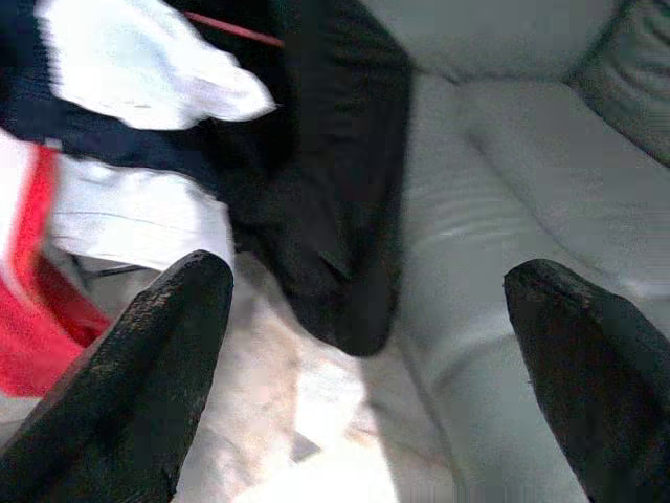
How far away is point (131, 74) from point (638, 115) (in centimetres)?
92.3

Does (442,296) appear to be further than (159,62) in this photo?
Yes

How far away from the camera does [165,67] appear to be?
29.1cm

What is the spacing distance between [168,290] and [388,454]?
2.691 feet

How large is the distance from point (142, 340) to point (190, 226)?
0.36 metres

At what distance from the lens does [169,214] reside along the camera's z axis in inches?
15.20

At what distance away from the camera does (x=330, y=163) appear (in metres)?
0.40

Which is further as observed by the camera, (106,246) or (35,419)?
(106,246)

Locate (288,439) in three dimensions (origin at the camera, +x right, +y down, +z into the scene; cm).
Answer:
(-8.8, 36.5, 80.2)

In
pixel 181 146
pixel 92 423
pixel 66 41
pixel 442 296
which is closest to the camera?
pixel 92 423

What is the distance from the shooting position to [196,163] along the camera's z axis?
38.1cm

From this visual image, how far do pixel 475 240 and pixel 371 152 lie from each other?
0.25 m

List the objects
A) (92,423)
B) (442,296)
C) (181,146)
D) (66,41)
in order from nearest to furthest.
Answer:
(92,423) → (66,41) → (181,146) → (442,296)

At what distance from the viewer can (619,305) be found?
7.3 cm

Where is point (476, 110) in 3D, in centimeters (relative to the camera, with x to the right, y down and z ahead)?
(28.5, -27.2, 85.2)

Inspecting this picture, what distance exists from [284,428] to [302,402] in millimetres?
58

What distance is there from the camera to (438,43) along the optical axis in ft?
2.79

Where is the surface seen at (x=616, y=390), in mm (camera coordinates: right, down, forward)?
(43, 22, 65)

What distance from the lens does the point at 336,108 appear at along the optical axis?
35.9cm

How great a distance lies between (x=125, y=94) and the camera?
30.7cm

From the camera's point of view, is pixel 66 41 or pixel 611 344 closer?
pixel 611 344

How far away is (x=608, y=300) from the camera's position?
75mm

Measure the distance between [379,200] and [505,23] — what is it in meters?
0.66
